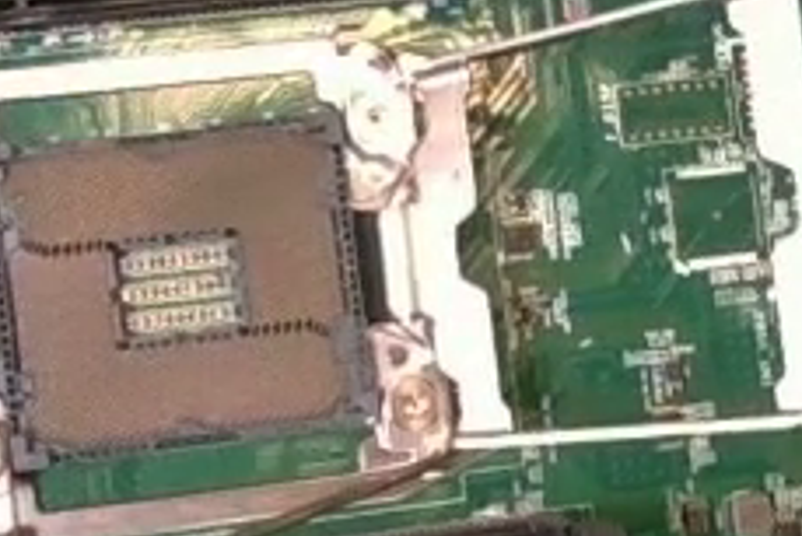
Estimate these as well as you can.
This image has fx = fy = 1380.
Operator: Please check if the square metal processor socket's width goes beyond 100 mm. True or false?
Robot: False
